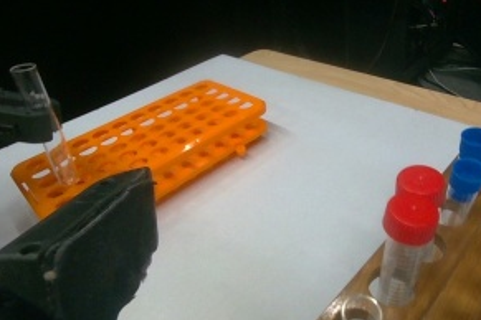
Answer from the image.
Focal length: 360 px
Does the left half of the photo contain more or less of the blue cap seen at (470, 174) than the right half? less
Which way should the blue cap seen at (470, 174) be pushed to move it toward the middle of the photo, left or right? left
